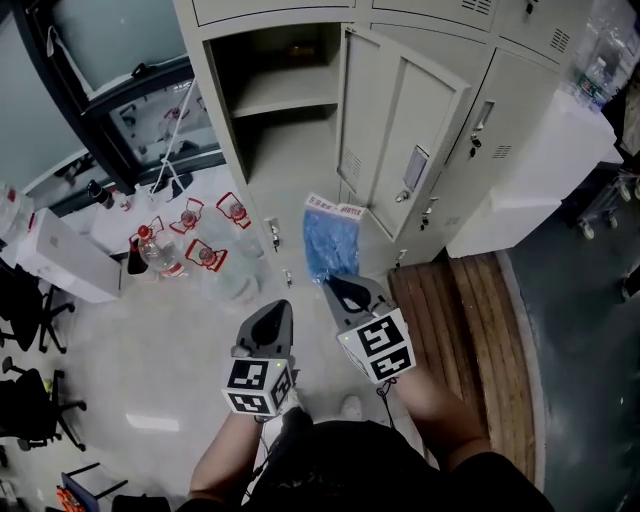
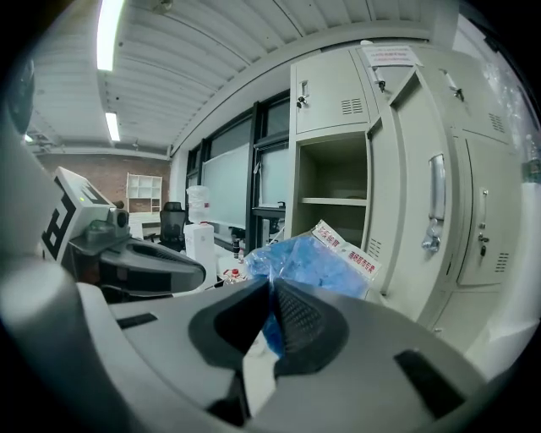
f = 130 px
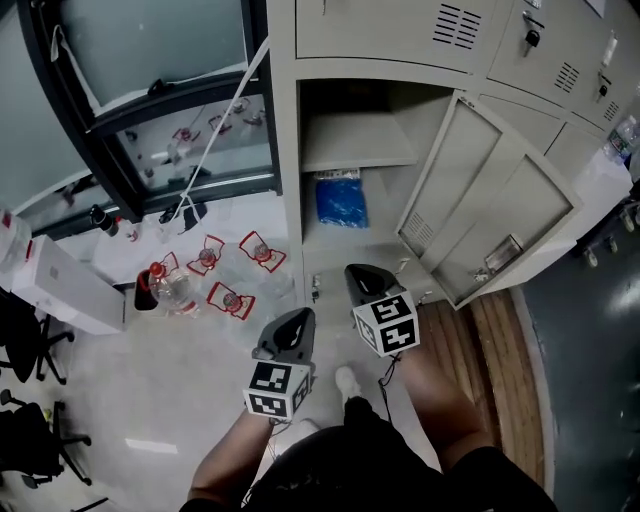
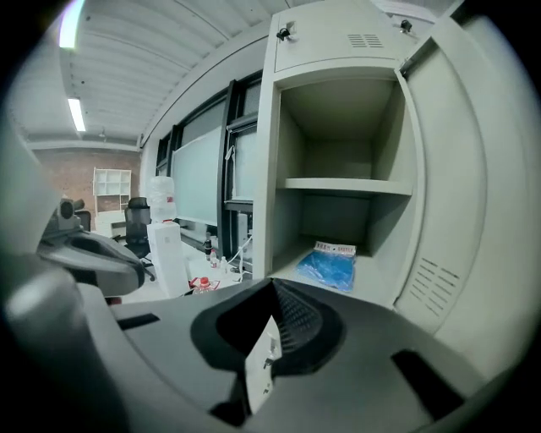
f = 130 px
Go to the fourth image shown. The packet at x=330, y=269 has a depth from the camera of 271 millimetres.
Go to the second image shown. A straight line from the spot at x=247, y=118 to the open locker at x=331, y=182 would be 1860 millimetres long.
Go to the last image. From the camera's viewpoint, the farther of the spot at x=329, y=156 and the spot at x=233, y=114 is the spot at x=233, y=114.
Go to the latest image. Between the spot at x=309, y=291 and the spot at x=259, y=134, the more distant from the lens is the spot at x=259, y=134.
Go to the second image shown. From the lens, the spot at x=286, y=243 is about 157 millimetres away.
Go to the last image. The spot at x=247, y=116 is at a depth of 1053 millimetres.
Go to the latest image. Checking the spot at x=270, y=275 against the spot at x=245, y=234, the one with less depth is the spot at x=270, y=275.
